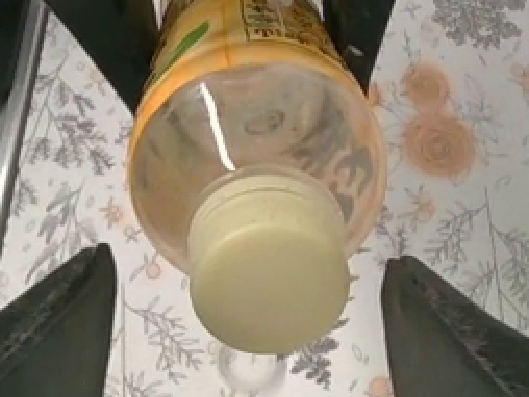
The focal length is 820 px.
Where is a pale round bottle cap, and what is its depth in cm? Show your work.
Location: (267, 258)
Edge pixels: (263, 173), (273, 352)
Apparent size = √((273 - 263)² + (352 - 173)²) = 179 px
Actual size ≈ 3.4 cm
Depth = focal length · actual size / apparent size = 820 · 3.4 / 179 = 15.6 cm
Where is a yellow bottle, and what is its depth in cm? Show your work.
Location: (259, 148)
Edge pixels: (134, 200), (361, 92)
Apparent size = √((361 - 134)² + (200 - 92)²) = 251 px
Actual size ≈ 5.7 cm
Depth = focal length · actual size / apparent size = 820 · 5.7 / 251 = 18.6 cm
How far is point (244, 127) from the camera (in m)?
0.18
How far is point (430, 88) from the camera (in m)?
0.52
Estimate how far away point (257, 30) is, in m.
0.19
